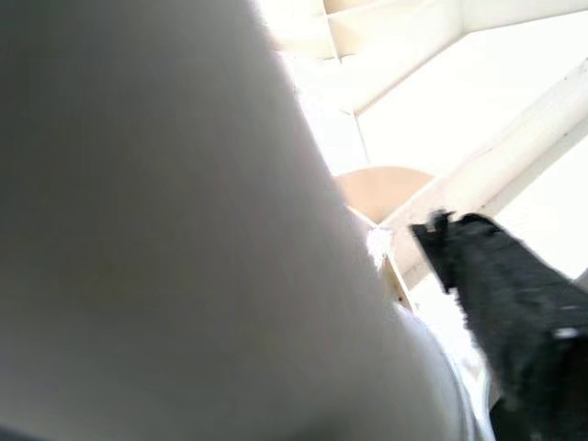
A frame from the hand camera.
[INFO] depth to the point at column 143, row 201: 67 millimetres
[INFO] real distance the leg at column 184, row 230 to the point at column 81, row 220: 18 millimetres
[INFO] the point at column 265, row 101 ↔ the point at column 50, row 108 distance: 40 millimetres
[INFO] the point at column 50, row 108 depth from viewpoint: 66 millimetres
